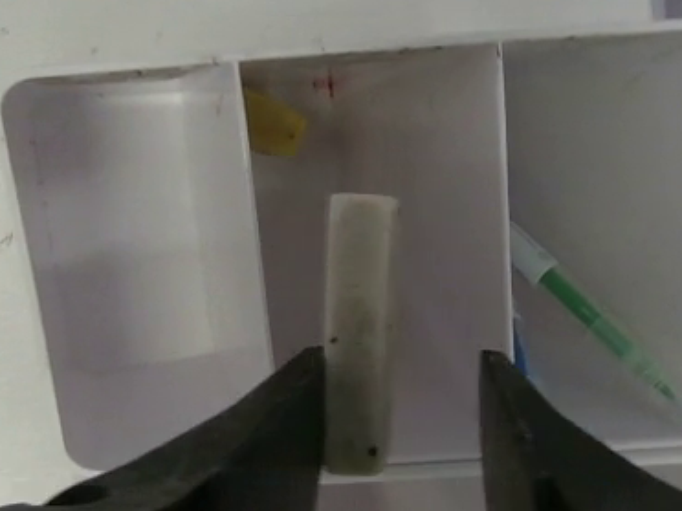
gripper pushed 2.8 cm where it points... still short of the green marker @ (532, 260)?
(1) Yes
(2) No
1
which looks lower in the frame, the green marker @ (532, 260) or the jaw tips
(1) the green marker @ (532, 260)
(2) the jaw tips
2
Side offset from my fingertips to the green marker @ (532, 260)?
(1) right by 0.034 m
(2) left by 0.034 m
1
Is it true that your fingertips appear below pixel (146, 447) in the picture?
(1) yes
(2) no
2
